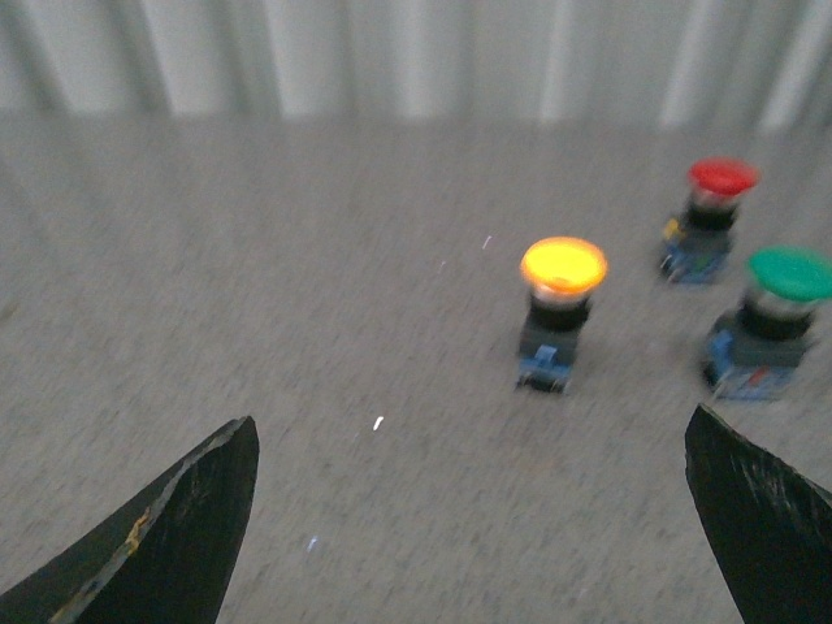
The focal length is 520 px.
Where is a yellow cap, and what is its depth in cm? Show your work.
Pixel: (564, 265)
Endpoints: (520, 265), (606, 265)
Apparent size = 606 - 520 = 86 px
Real size ≈ 3.9 cm
Depth = focal length × real size / apparent size = 520 × 3.9 / 86 = 23.6 cm
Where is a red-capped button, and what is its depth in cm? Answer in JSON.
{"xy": [723, 176], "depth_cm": 31.5}
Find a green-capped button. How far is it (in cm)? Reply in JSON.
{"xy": [796, 273], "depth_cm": 23.3}
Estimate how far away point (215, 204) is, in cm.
48.2
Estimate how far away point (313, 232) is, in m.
0.43
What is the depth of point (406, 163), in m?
0.55
